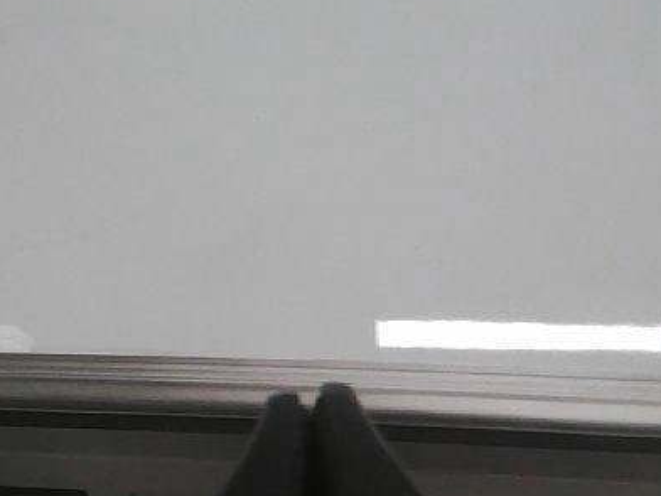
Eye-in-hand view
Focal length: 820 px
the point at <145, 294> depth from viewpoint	317 mm
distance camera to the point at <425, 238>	304 mm
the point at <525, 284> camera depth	296 mm
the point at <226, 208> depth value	316 mm
